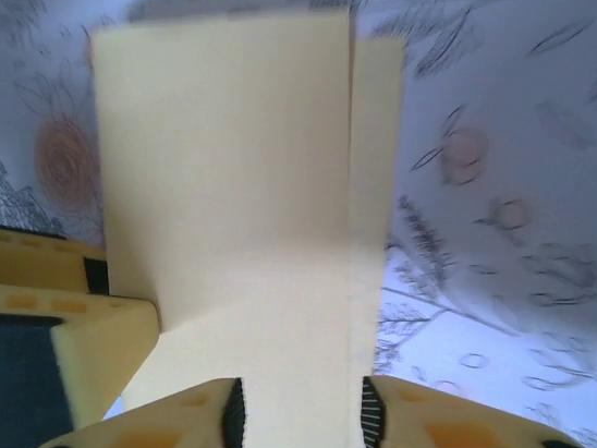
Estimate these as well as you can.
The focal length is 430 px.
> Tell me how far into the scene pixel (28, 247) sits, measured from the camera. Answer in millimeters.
Close to 152 millimeters.
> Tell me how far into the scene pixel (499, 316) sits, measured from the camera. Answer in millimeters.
Close to 110 millimeters.
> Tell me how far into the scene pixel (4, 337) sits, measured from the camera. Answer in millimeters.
Close to 100 millimeters.
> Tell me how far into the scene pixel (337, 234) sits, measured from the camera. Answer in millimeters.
Close to 127 millimeters.
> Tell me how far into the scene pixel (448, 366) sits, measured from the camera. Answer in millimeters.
Close to 119 millimeters.
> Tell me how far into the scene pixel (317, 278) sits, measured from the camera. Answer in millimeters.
Close to 132 millimeters.
